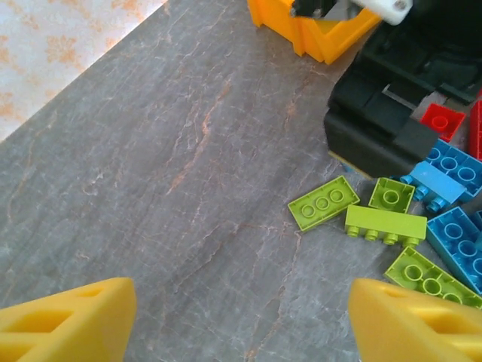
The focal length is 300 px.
(1) which direction does the clamped lime brick at (392, 195) have to move sideways to be centered in the pic?
Solution: left
(2) left or right: which way must the lime green lego at (327, 201) shift to be centred horizontally in the frame?
Solution: left
(3) Does 410 millimeters of forward motion overshoot the clamped lime brick at (392, 195), in terms of where the gripper's fingertips end up? (yes/no)
Solution: yes
